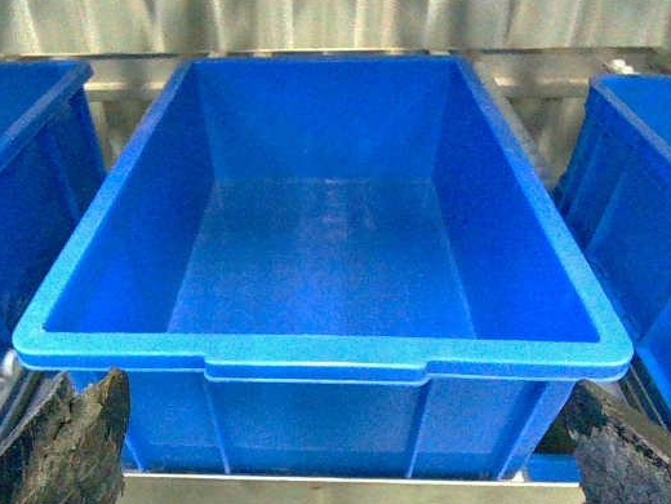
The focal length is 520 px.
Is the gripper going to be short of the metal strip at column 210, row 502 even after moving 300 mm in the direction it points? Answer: No.
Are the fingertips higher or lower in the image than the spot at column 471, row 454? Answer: Higher.
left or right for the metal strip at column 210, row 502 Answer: Left.
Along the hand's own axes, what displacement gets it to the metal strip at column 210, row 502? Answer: 80 mm to the left; 264 mm down; 168 mm forward.
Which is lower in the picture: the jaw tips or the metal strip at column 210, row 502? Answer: The metal strip at column 210, row 502.
